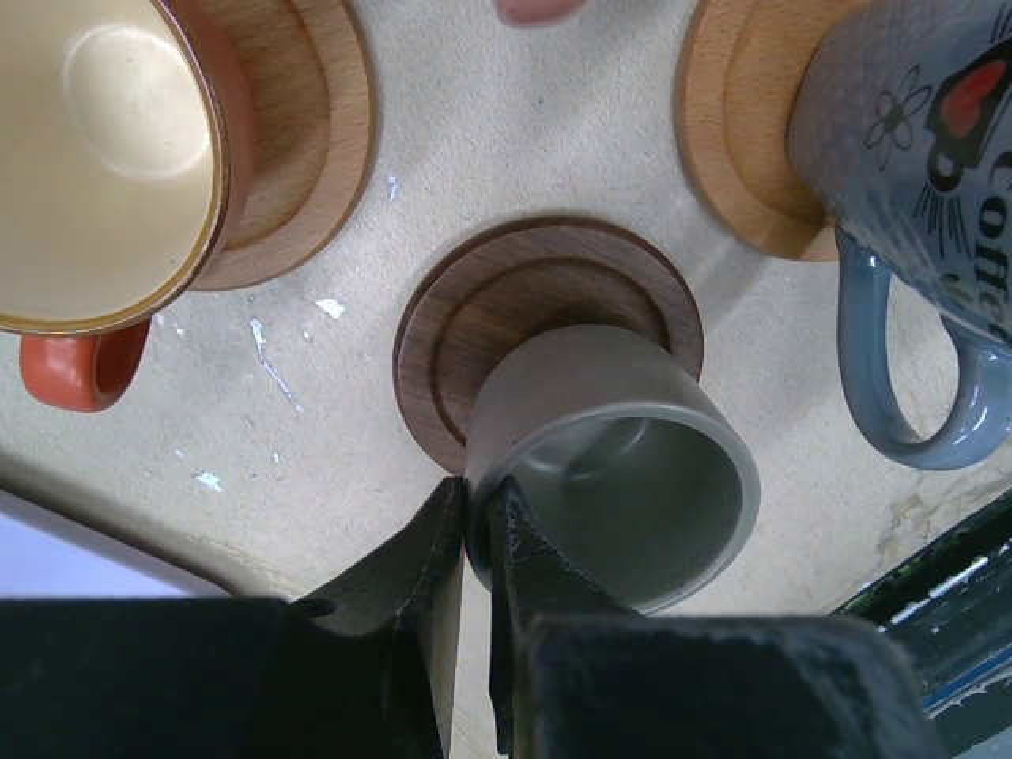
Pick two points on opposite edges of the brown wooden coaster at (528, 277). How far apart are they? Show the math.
Actual span ≈ 8.3 cm
Edges: (395, 383), (676, 271)
Span in the image = √((676 − 395)² + (383 − 271)²) = 302 px
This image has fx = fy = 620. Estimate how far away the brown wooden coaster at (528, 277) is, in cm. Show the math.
Depth = focal length × actual span / span in the image = 620 × 8.3 / 302 = 17.0 cm
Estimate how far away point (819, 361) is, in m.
0.193
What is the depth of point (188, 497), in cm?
19.2
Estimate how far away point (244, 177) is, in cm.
10.4
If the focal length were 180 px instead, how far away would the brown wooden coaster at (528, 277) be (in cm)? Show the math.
Depth = focal length × actual span / span in the image = 180 × 8.3 / 302 = 4.9 cm
